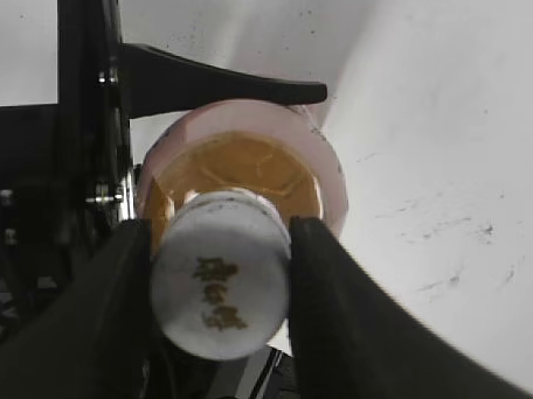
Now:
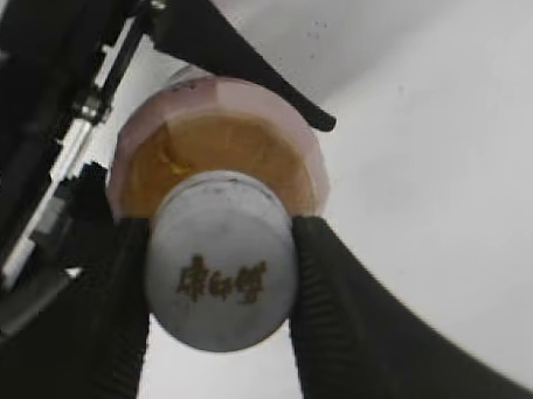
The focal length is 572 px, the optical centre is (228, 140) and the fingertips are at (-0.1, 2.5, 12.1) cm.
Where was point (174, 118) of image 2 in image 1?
[158, 170]
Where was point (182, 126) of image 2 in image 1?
[165, 174]
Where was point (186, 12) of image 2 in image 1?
[140, 75]
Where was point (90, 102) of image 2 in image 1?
[100, 190]
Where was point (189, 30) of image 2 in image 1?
[152, 87]
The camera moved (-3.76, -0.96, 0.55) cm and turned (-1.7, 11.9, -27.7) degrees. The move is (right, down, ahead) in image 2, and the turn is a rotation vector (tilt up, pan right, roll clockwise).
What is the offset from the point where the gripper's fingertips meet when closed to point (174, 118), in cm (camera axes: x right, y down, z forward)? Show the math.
In image 1: (158, 170)
Lens distortion: small
Corrected for the turn = (158, 170) rotated by (1.7, -11.9, 27.7) degrees = (35, 88)
Disparity in x = 35 - 174 = -139 px
Pixels from centre = 35 - 228 = -193 px
Depth = (focal length * move right - pixels from centre * move ahead) / disparity = (572 * (-3.76) - (-193) * 0.55) / (-139) = (-2150.72 - (-106.15)) / (-139) = -2044.57 / (-139) = 14.7 cm
Right of the camera = (x - centre x) * depth / focal length = (174 - 228) * 14.7 / 572 = -1.4 cm
Down from the camera = (y - centre y) * depth / focal length = (118 - 140) * 14.7 / 572 = -0.6 cm
From the fingertips = (right, down, depth) - fingertips = (-1.4, -0.6, 14.7) - (-0.1, 2.5, 12.1) = (-1.3, -3.1, 2.6) cm
If I closed now, would that point be between the fingertips? no
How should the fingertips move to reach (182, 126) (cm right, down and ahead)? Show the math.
In image 1: (165, 174)
Lens distortion: small
Corrected for the turn = (165, 174) rotated by (1.7, -11.9, 27.7) degrees = (40, 95)
Disparity in x = 40 - 182 = -142 px
Pixels from centre = 40 - 228 = -188 px
Depth = (focal length * move right - pixels from centre * move ahead) / disparity = (572 * (-3.76) - (-188) * 0.55) / (-142) = (-2150.72 - (-103.4)) / (-142) = -2047.32 / (-142) = 14.4 cm
Right of the camera = (x - centre x) * depth / focal length = (182 - 228) * 14.4 / 572 = -1.2 cm
Down from the camera = (y - centre y) * depth / focal length = (126 - 140) * 14.4 / 572 = -0.4 cm
From the fingertips = (right, down, depth) - fingertips = (-1.2, -0.4, 14.4) - (-0.1, 2.5, 12.1) = (-1.1, -2.9, 2.3) cm
If I closed now, would that point be between the fingertips? no
